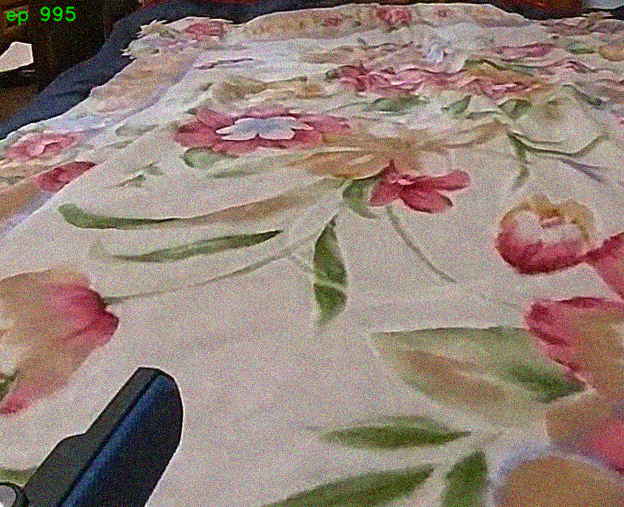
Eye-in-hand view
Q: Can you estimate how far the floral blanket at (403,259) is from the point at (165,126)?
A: It comes to 40.2 centimeters.
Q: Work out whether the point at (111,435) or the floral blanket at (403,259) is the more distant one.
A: The floral blanket at (403,259) is further.
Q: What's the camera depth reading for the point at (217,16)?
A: 151.4 centimeters or so.
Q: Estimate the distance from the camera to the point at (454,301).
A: About 36.0 centimeters.
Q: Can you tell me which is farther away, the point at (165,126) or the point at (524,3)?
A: the point at (524,3)
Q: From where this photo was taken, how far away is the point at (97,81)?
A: It's about 105.2 centimeters away.
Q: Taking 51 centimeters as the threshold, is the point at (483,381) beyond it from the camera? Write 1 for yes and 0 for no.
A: 0
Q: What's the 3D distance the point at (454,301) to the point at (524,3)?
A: 155.0 centimeters or so.
